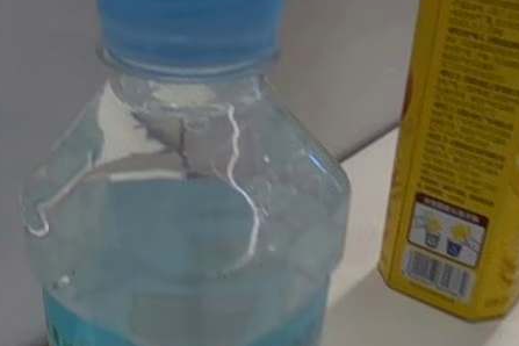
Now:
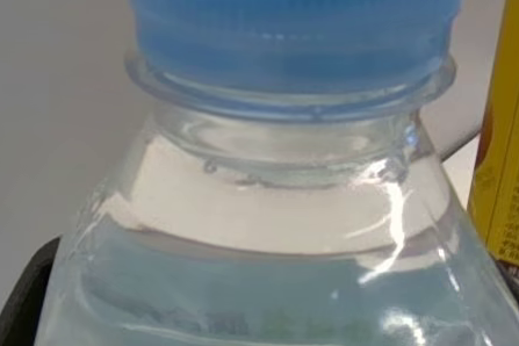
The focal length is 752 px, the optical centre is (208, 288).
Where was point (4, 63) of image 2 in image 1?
[35, 22]
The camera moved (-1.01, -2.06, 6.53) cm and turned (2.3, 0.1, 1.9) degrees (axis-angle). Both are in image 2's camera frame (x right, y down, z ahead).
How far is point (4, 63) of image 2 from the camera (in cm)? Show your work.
Same point in image 1: (35, 22)
Lens distortion: small
Corrected for the turn = (35, 22) rotated by (-2.3, -0.1, -1.9) degrees = (28, 61)
Shift in x = 28 - 4 = 24 px
Pixels from centre = 28 - 208 = -180 px
Depth = (focal length * move right - pixels from centre * move ahead) / shift = (752 * (-1.01) - (-180) * 6.53) / 24 = (-759.52 - (-1175.4)) / 24 = 415.88 / 24 = 17.3 cm
